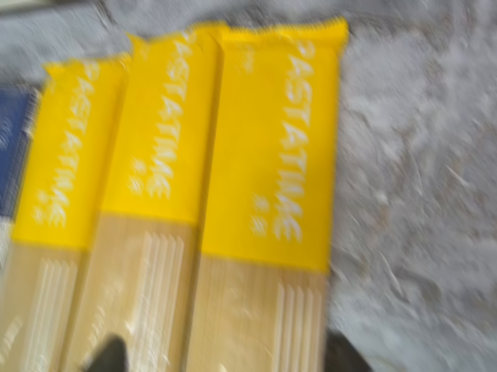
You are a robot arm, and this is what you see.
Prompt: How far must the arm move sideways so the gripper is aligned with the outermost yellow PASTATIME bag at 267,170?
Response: Right 2.6 cm

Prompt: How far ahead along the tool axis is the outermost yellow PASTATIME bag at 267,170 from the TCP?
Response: 12.6 cm

